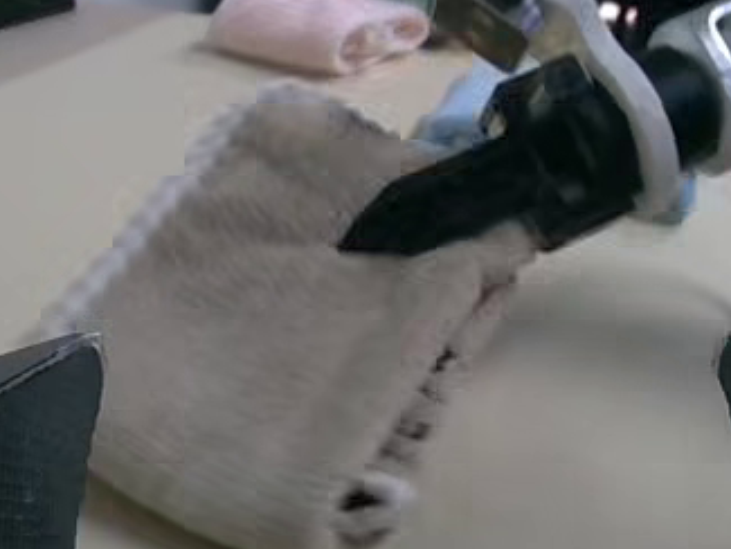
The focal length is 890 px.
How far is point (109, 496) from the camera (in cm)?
25.2
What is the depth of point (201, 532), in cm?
23.8
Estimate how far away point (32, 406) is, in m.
0.083
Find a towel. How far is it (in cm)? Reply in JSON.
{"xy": [286, 367], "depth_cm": 27.9}
